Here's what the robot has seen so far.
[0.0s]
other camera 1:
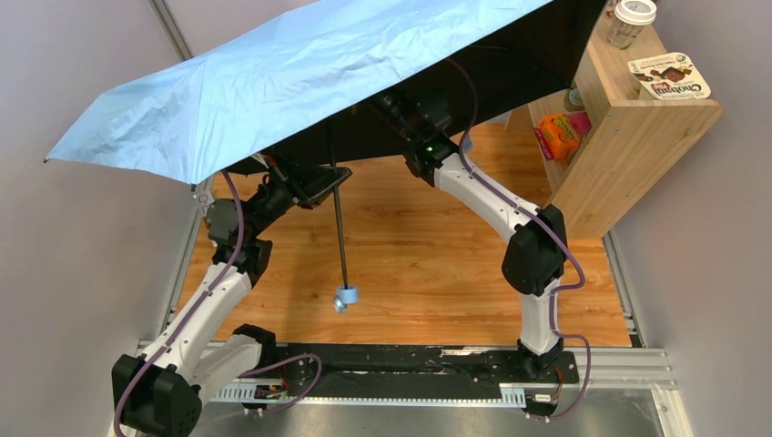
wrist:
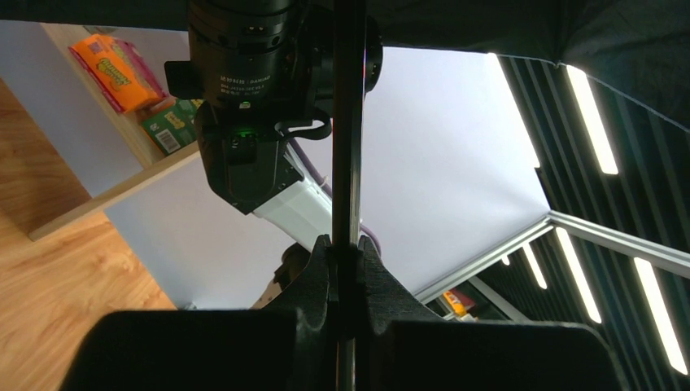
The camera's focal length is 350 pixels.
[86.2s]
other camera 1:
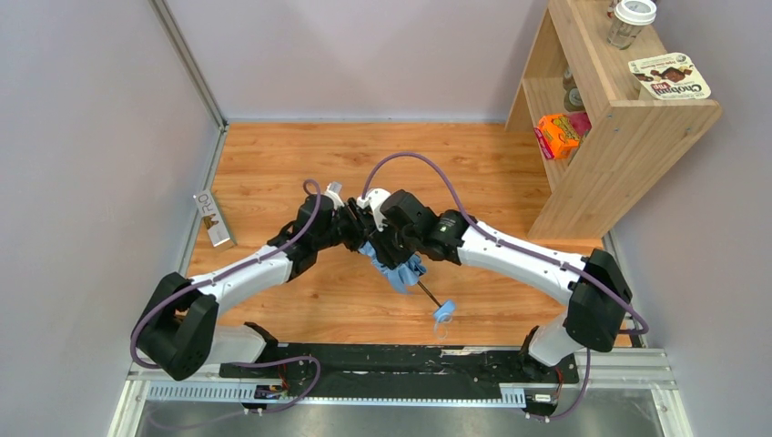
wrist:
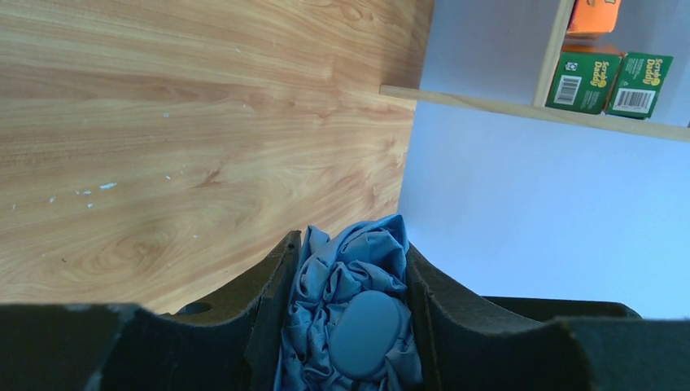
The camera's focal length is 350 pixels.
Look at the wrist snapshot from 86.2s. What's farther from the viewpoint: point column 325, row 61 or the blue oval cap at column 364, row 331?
point column 325, row 61
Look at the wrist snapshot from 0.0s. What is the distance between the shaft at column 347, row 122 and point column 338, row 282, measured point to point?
about 4.7 cm
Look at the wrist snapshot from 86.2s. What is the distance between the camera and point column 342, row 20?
about 36.9 cm
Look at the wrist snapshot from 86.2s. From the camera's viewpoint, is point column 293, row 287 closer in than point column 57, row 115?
yes
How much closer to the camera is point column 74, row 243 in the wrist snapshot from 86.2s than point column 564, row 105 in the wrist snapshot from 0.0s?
207.4 cm
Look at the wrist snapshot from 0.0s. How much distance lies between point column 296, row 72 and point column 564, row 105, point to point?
about 252.5 cm
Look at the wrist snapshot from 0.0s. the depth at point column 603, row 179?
about 226.6 cm
